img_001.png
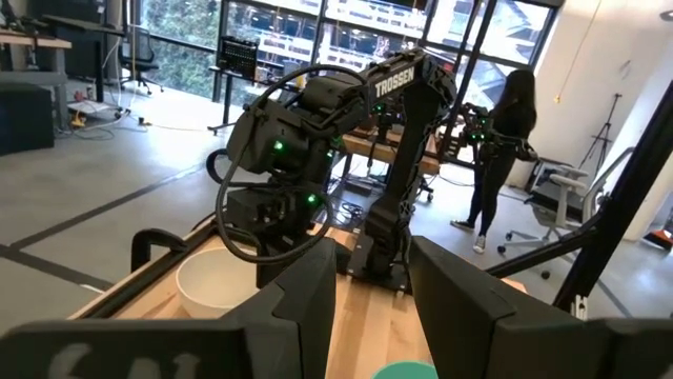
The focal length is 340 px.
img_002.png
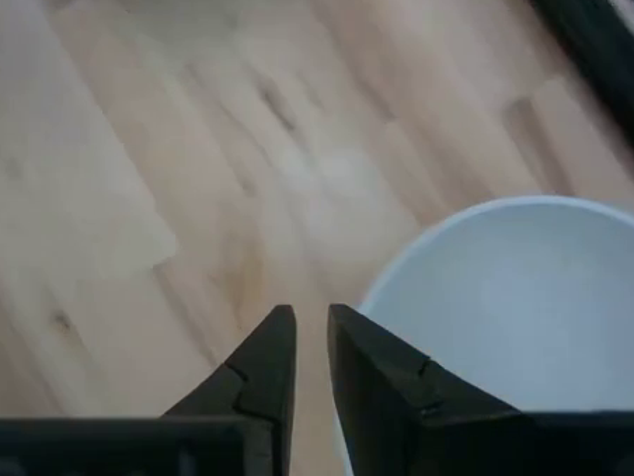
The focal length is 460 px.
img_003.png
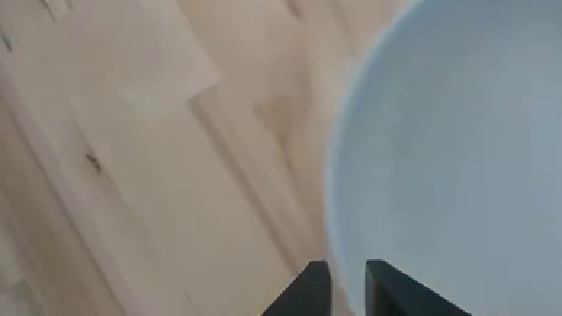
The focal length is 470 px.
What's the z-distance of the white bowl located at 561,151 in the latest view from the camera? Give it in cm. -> Around 19 cm.
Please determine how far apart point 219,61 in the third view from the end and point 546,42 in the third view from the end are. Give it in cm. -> 418 cm or so.
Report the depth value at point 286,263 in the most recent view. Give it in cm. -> Depth: 21 cm.
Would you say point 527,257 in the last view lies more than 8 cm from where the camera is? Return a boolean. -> true
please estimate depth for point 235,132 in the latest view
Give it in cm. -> It's 22 cm away.
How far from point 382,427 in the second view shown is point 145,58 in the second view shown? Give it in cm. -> Looks like 23 cm.
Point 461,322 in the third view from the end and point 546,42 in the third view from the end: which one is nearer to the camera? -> Point 461,322 in the third view from the end is nearer the lens.
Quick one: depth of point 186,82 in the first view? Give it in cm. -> About 498 cm from the camera.
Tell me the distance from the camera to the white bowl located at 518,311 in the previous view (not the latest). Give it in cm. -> 21 cm or so.
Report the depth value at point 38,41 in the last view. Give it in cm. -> Roughly 24 cm.
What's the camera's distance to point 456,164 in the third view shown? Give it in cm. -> 20 cm.
